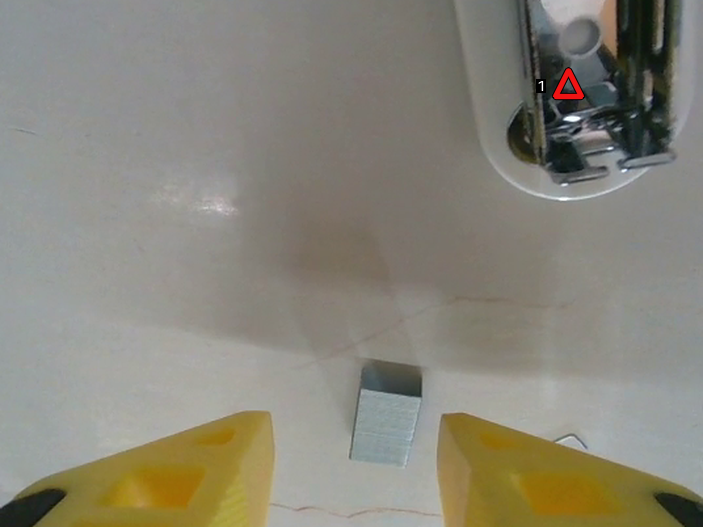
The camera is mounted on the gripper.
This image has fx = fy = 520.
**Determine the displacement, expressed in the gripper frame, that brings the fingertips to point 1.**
right: 26 millimeters, then up: 63 millimeters, then back: 3 millimeters

